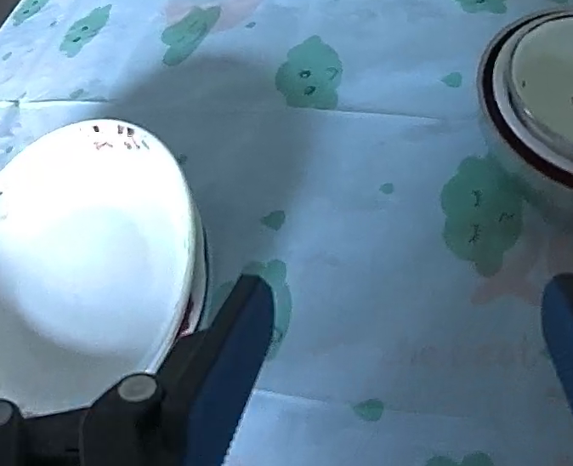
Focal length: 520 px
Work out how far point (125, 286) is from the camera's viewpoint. 11.2 inches
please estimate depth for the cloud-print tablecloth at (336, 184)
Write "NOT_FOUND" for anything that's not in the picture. 11.3 inches
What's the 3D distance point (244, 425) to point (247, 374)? 5.8 inches
